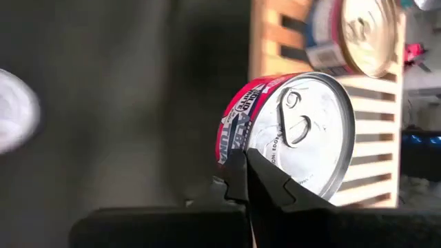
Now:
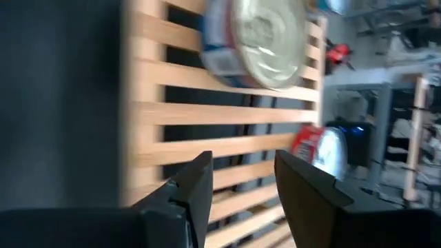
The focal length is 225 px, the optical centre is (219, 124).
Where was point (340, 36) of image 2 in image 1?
[411, 35]
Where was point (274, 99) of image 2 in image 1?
[361, 91]
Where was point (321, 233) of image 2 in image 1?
on the gripper
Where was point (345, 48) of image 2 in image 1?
[418, 48]
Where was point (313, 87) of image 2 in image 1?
[395, 80]
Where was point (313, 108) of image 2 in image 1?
[394, 100]
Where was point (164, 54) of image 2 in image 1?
[279, 51]
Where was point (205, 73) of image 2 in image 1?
[308, 64]
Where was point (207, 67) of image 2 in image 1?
[309, 59]
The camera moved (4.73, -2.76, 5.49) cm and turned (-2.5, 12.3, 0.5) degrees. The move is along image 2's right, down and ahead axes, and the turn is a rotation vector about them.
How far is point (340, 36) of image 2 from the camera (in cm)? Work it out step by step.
In image 1: (411, 35)
Lens distortion: small
With the camera's turn undone = (411, 35) rotated by (2.5, -12.3, -0.5) degrees = (341, 35)
Disparity in x = 341 - 340 = 1 px, too small to triangulate
Depth by eye ~ 267.8 cm
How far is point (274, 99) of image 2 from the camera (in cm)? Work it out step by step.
In image 1: (361, 91)
Lens distortion: small
With the camera's turn undone = (361, 91) rotated by (2.5, -12.3, -0.5) degrees = (301, 84)
Disparity in x = 301 - 274 = 27 px
Pixels from centre = 301 - 219 = 82 px
Depth = (focal length * move right - pixels from centre * move ahead) / disparity = (225 * 4.73 - 82 * 5.49) / 27 = (1064.25 - 450.18) / 27 = 614.07 / 27 = 22.7 cm
